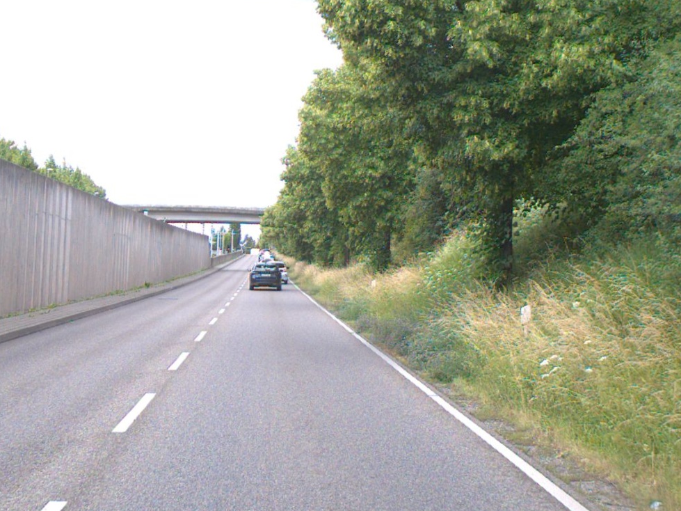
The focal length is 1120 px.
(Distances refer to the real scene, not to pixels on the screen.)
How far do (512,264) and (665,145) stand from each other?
22.2 feet

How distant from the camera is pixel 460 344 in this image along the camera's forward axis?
16.7 meters

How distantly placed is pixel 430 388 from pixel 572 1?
698cm

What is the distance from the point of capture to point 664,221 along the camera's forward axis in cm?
1367

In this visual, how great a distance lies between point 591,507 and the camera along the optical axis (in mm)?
7377

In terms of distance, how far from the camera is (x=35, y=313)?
27359 millimetres

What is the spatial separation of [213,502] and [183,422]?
364 centimetres

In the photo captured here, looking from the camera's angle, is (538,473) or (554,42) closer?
(538,473)

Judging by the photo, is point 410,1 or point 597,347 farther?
point 410,1

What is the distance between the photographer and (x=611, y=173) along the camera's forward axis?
1783 cm

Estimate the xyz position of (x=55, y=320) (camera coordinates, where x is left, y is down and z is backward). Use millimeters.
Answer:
(6643, 1438, -25866)

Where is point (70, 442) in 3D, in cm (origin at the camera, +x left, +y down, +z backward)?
(232, 153, -955)

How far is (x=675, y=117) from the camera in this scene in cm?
1267

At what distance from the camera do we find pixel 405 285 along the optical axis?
1118 inches

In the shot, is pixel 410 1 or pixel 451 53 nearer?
pixel 410 1

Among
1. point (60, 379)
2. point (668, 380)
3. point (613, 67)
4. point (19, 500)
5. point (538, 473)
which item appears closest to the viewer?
point (19, 500)

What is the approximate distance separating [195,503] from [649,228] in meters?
10.9

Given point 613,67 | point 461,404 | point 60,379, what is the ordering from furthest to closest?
point 613,67 > point 60,379 > point 461,404

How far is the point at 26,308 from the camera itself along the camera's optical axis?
2686 centimetres

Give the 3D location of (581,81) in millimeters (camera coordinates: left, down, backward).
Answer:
(-3717, -2575, -17605)

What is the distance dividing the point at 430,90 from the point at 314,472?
11.6 m

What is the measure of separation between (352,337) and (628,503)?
656 inches

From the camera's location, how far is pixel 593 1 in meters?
18.6
